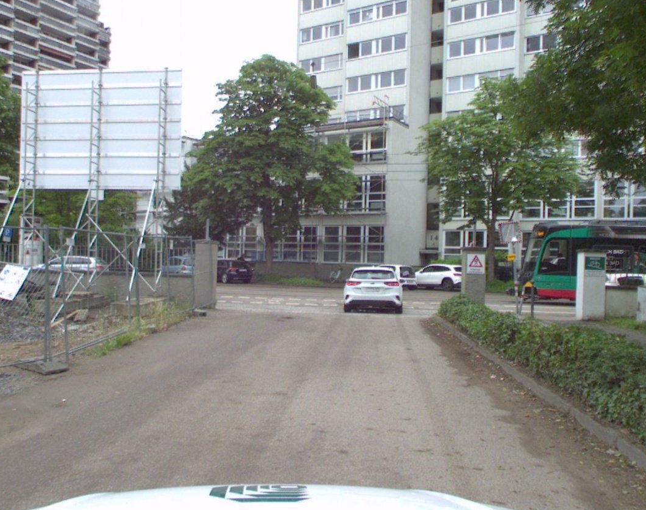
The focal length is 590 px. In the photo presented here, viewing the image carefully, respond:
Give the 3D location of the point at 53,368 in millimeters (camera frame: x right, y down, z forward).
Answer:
(-3671, 1512, 7643)

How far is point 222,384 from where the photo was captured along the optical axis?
23.6 ft

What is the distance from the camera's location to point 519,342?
27.1 feet

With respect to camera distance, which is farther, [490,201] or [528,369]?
[490,201]

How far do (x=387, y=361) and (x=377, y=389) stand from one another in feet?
6.50

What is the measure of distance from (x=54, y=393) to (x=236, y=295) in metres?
18.1

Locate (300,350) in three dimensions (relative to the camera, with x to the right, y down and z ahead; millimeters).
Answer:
(-428, 1576, 9945)

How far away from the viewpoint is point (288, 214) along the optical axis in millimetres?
37170

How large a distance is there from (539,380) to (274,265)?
3994 cm

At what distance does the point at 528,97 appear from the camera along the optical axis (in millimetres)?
7664

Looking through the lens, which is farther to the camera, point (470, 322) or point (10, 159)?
point (10, 159)

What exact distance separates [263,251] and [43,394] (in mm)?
40861

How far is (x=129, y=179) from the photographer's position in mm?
16794

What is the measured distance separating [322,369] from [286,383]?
1.09 m

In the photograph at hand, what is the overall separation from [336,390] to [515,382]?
230 centimetres

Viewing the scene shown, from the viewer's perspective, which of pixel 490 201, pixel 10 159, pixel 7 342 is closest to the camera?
pixel 7 342

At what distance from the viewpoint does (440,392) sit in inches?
280

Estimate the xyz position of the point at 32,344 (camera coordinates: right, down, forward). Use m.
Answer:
(-4.91, 1.48, 9.45)

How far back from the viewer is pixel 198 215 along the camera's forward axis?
42.1 m

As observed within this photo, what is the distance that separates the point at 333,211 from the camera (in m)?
38.6

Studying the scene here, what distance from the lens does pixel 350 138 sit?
4519 centimetres

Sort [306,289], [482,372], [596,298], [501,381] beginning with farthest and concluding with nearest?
[306,289], [596,298], [482,372], [501,381]

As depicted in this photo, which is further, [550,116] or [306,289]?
[306,289]
